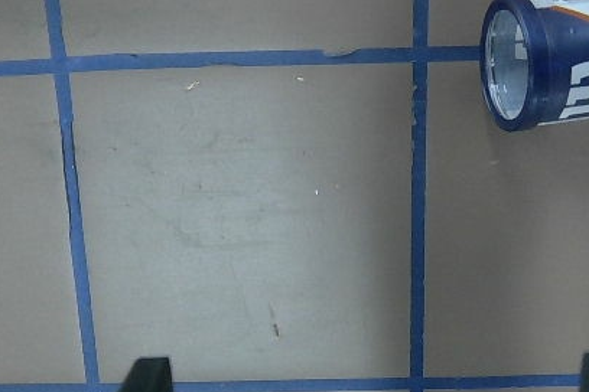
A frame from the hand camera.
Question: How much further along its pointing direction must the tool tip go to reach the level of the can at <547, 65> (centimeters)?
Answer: 23.1 centimeters

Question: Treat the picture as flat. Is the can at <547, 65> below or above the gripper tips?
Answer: Above

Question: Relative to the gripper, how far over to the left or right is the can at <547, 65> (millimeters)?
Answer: Right by 104 millimeters

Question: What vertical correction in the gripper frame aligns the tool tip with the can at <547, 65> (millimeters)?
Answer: Up by 69 millimeters

